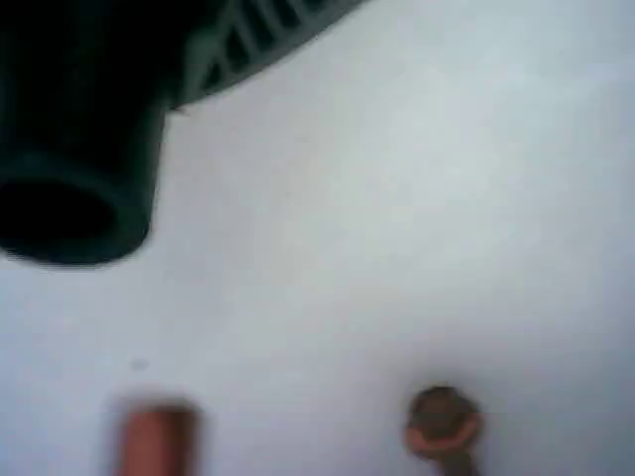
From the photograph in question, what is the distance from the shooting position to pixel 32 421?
19.7 centimetres

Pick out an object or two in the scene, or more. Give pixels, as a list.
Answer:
- black sleeve (69,198)
